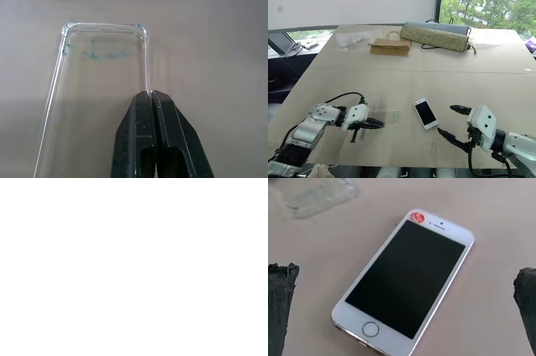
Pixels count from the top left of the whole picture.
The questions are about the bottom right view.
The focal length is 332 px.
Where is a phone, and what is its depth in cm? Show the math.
Location: (404, 286)
Endpoints: (370, 261), (441, 301)
Size in pixels = sqrt((441 - 370)**2 + (301 - 261)**2) = 81 px
Real size ~ 5.6 cm
Distance = focal length * real size / size in pixels = 332 * 5.6 / 81 = 23.0 cm
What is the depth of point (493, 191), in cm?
29.0
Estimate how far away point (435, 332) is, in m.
0.21
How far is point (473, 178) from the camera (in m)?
0.30
